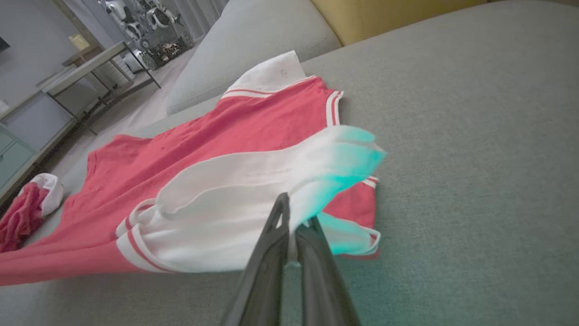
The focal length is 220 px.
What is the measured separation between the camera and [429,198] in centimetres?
17.2

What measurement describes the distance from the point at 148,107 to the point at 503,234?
2.306 m

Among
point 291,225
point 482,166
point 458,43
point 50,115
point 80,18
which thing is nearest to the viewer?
point 291,225

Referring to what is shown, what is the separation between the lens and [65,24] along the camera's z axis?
2442 millimetres

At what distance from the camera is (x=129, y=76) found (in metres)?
2.853

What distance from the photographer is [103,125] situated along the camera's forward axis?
2.043m

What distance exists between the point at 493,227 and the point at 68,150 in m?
2.898

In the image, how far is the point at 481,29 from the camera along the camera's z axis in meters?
0.286

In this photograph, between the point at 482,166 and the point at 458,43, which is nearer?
the point at 482,166

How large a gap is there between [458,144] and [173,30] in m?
3.670

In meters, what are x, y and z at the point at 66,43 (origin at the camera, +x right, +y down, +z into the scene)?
(-2.638, -1.631, 2.464)

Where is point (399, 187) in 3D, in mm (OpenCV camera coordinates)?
(91, 5, 185)

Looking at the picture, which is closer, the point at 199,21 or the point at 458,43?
the point at 458,43

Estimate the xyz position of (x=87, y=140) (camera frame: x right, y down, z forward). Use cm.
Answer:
(-185.3, -38.1, 197.7)

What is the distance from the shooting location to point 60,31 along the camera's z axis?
242.4 cm

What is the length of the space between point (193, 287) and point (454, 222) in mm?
223

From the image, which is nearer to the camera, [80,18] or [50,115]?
[50,115]

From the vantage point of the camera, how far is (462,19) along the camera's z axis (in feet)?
1.073

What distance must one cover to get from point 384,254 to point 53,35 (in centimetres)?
389.6

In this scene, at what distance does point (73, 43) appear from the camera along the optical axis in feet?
7.643

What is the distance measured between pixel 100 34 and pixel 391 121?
4.383m

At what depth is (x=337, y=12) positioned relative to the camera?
1.848 feet

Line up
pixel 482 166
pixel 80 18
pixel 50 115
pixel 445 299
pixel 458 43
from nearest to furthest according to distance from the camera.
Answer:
pixel 445 299 → pixel 482 166 → pixel 458 43 → pixel 50 115 → pixel 80 18
